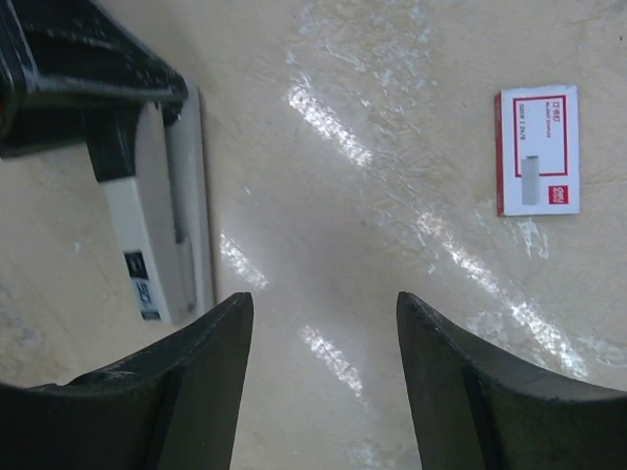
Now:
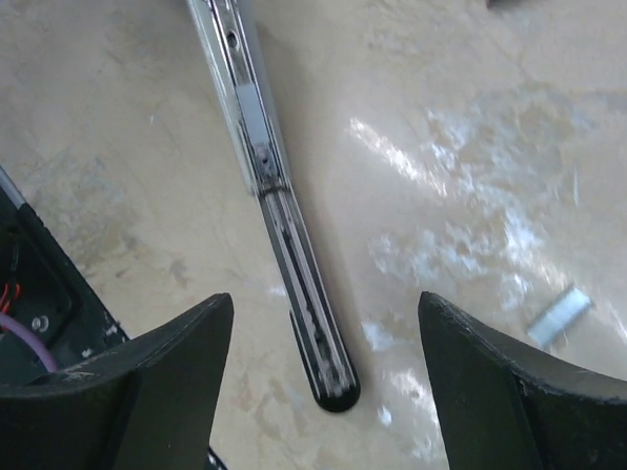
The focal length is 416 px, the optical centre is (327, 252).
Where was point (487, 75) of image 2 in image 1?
[489, 293]
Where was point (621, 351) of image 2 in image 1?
out of view
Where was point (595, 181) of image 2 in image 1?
hidden
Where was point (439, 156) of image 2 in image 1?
hidden
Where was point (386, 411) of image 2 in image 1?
out of view
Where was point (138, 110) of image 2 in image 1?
[56, 231]
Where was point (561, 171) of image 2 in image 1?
hidden
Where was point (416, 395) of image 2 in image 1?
out of view
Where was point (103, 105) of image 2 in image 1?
[3, 210]
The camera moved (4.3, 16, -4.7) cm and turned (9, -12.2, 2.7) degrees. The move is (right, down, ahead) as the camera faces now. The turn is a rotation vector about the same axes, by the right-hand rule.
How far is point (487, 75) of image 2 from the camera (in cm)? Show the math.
In image 1: (489, 293)
Lens distortion: small
With the camera's turn undone = (489, 293) rotated by (-9, 12.2, -2.7) degrees = (613, 359)
Disparity in y = 359 − 75 = 284 px
Pixels from centre = 359 − 252 = 107 px
Depth = (focal length × move down − pixels from centre × move ahead) / disparity = (416 × 16 − 107 × (-4.7)) / 284 = (6656 − (-502.9)) / 284 = 7158.9 / 284 = 25.2 cm
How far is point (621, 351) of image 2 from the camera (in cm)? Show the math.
In image 1: out of view, so can't triangulate
Depth by eye ≈ 20.9 cm
